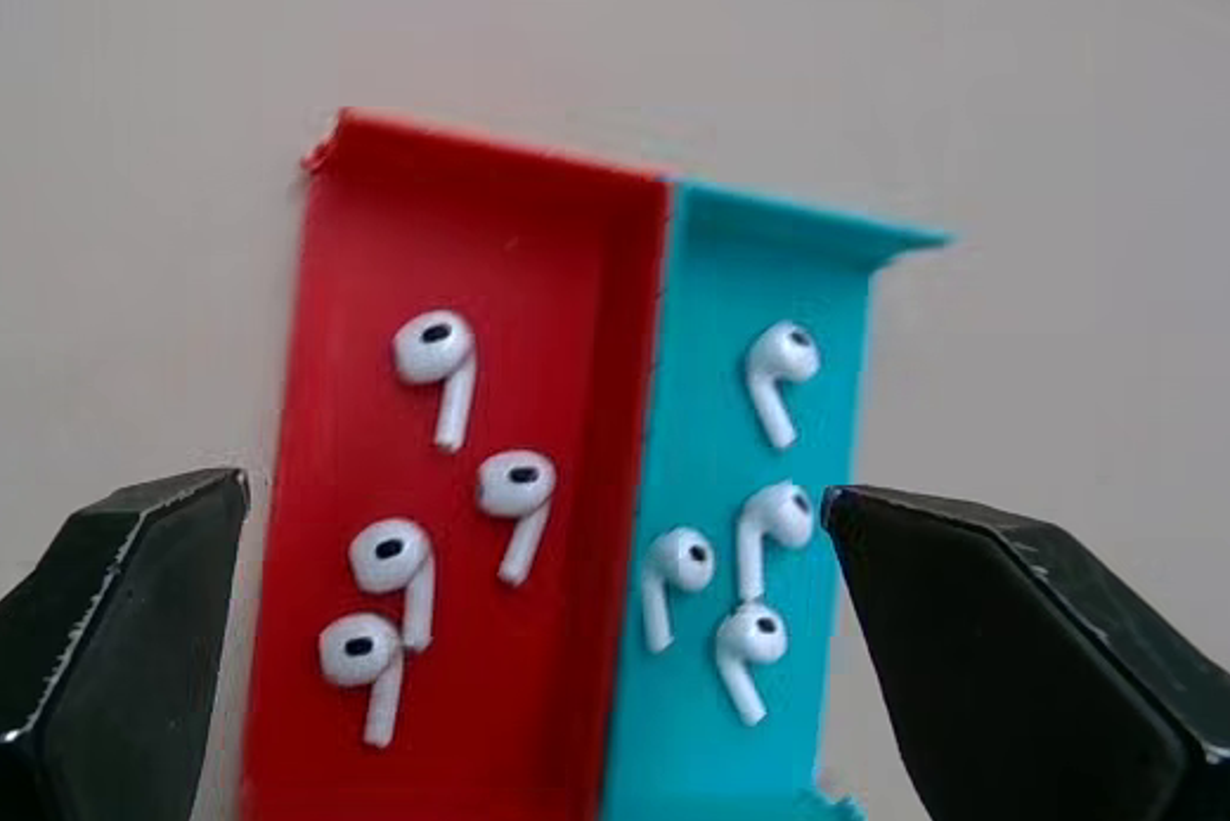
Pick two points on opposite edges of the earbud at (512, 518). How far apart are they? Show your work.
Real size ≈ 3.1 cm
Opposite edges: (506, 583), (519, 451)
Apparent size = √((519 - 506)² + (583 - 451)²) = 133 px
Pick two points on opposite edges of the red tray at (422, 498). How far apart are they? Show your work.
Real size ≈ 7.9 cm
Opposite edges: (277, 482), (630, 521)
Apparent size = √((630 - 277)² + (521 - 482)²) = 355 px
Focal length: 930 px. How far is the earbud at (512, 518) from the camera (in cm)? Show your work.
Distance = focal length · real size / apparent size = 930 · 3.1 / 133 = 21.7 cm
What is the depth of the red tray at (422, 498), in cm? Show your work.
Distance = focal length · real size / apparent size = 930 · 7.9 / 355 = 20.7 cm
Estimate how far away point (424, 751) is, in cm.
22.0
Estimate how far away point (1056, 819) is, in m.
0.067
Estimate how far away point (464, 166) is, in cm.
20.2
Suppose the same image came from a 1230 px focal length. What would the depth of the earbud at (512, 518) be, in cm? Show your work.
Distance = focal length · real size / apparent size = 1230 · 3.1 / 133 = 28.7 cm
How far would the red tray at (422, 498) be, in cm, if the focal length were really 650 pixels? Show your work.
Distance = focal length · real size / apparent size = 650 · 7.9 / 355 = 14.5 cm
